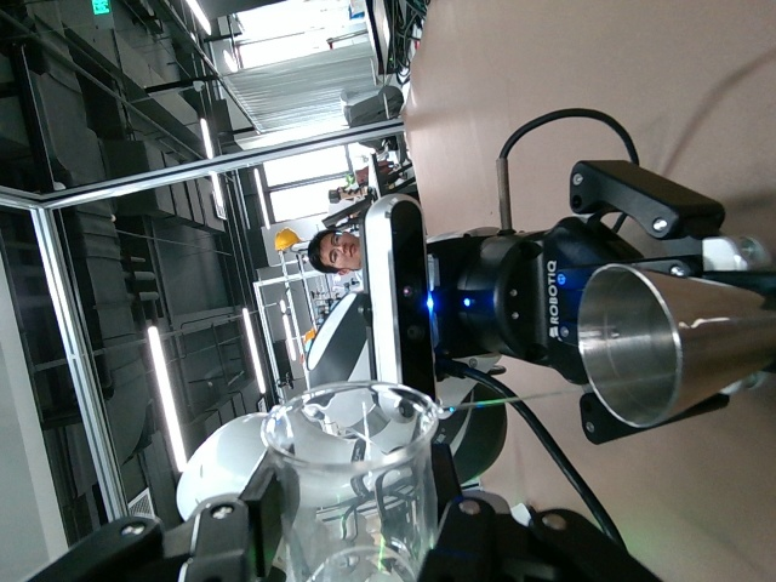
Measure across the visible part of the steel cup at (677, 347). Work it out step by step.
Actual size ≈ 4.0 cm
Edge pixels: (677, 277), (677, 415)
Size in pixels = 415 - 277 = 138 px
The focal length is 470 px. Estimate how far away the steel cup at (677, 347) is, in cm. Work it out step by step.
Depth = focal length · actual size / size in pixels = 470 · 4.0 / 138 = 13.6 cm
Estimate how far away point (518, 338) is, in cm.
26.7
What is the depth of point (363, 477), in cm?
12.4
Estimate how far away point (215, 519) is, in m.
0.11
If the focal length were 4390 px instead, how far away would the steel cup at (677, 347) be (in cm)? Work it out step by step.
Depth = focal length · actual size / size in pixels = 4390 · 4.0 / 138 = 127.2 cm
